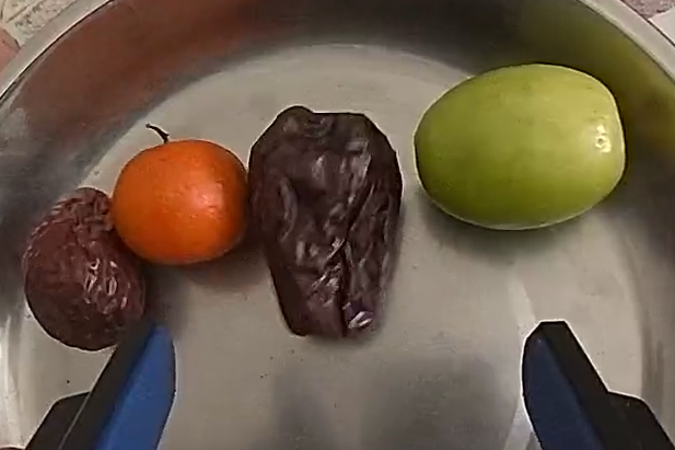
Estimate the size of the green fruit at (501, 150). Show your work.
Actual size ≈ 4.9 cm
Edge pixels: (417, 165), (622, 130)
Size in the image = sqrt((622 - 417)^2 + (165 - 130)^2) = 208 px
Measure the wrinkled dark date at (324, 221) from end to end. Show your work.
Actual size ≈ 5.2 cm
Edge pixels: (324, 113), (324, 336)
Size in the image = 336 - 113 = 223 px
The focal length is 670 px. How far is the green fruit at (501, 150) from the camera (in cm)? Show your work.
Distance from the camera = focal length * actual size / size in the image = 670 * 4.9 / 208 = 15.8 cm
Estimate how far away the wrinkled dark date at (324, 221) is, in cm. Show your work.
Distance from the camera = focal length * actual size / size in the image = 670 * 5.2 / 223 = 15.6 cm
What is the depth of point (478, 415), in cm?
15.8
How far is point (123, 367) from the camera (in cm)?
9.8
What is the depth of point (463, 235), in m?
0.174
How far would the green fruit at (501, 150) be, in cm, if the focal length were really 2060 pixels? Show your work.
Distance from the camera = focal length * actual size / size in the image = 2060 * 4.9 / 208 = 48.5 cm
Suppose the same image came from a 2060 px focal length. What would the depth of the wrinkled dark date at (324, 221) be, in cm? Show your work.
Distance from the camera = focal length * actual size / size in the image = 2060 * 5.2 / 223 = 48.0 cm
